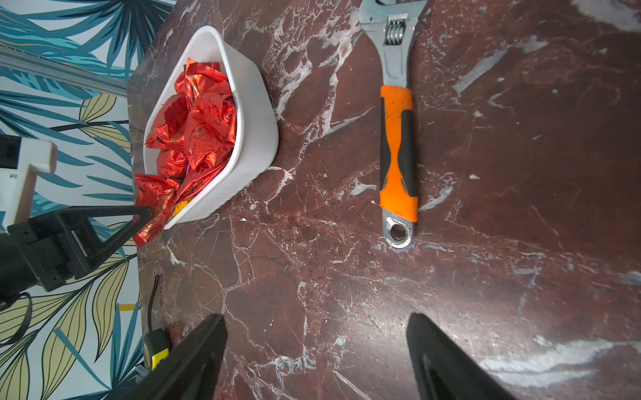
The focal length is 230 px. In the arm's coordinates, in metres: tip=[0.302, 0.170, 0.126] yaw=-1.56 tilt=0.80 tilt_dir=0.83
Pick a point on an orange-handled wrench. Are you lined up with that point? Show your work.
Orange-handled wrench: pixel (397, 145)
Going straight down, the gripper lands at: (399, 268)
Offset right in the picture ~ 0.005 m
Offset up in the picture ~ 0.091 m
Picture right, in the arm's axes = (cos(yaw), sin(yaw)) = (cos(-1.56), sin(-1.56)) = (0.011, -1.000)
Picture up, in the arm's axes = (-sin(yaw), cos(yaw)) = (1.000, 0.011)
Move = offset right * picture right + offset up * picture up = 0.005 * (0.011, -1.000) + 0.091 * (1.000, 0.011) = (0.091, -0.004) m
Target = tip + move = (0.302, 0.170) + (0.091, -0.004) = (0.393, 0.166) m
Length of the move = sqrt(0.091**2 + (-0.004)**2) = 0.091 m
Lined up (within 0.02 m)? 0.091 >= 0.02, so no
